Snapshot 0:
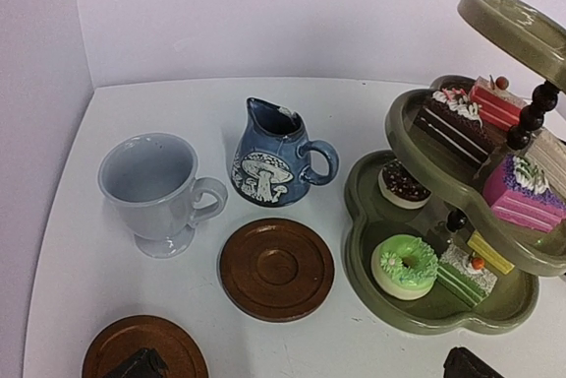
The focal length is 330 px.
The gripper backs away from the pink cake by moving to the left.
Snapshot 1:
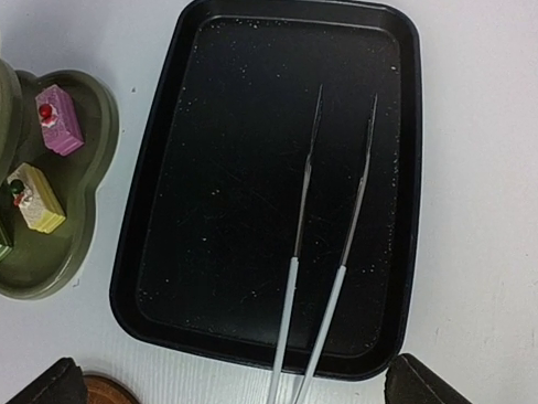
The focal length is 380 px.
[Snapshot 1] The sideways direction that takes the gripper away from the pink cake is right.
